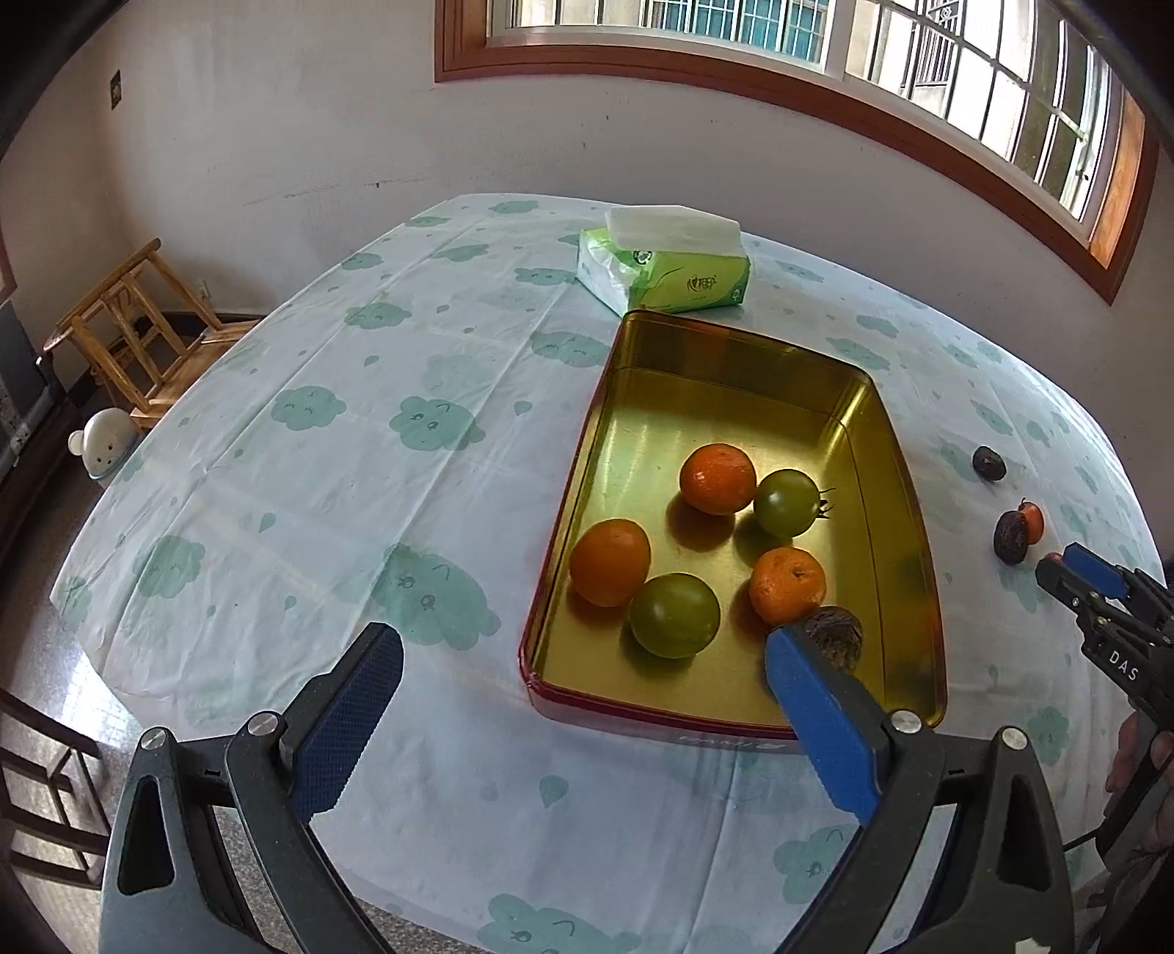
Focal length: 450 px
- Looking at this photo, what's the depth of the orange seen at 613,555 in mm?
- 188 mm.
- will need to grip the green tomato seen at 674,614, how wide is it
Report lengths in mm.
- 36 mm.
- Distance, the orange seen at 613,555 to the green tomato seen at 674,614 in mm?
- 36 mm.
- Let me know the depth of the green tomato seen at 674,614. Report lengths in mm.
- 172 mm.
